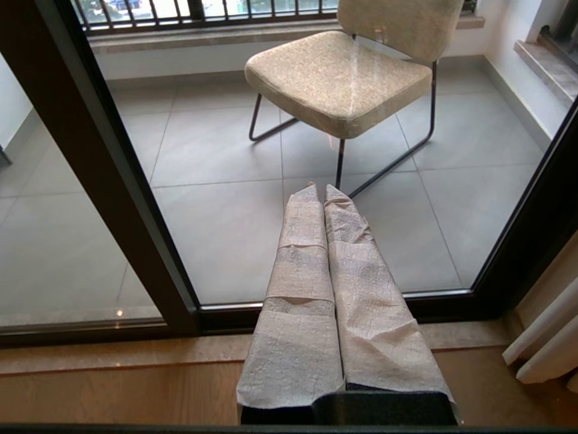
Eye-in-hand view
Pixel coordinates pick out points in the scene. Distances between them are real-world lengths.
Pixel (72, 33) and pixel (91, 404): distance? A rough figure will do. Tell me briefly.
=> That's roughly 99 cm.
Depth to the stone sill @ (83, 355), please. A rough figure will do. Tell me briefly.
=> About 121 cm from the camera.
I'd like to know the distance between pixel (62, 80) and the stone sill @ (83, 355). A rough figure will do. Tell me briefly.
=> Estimated: 93 cm.
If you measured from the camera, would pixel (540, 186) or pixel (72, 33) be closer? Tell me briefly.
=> The nearer one is pixel (72, 33).
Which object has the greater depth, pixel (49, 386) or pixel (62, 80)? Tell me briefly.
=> Pixel (49, 386) is farther.
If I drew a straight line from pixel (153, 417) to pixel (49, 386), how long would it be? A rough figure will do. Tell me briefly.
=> About 35 cm, straight-line.
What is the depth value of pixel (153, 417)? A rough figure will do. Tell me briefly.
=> Pixel (153, 417) sits about 108 cm away.
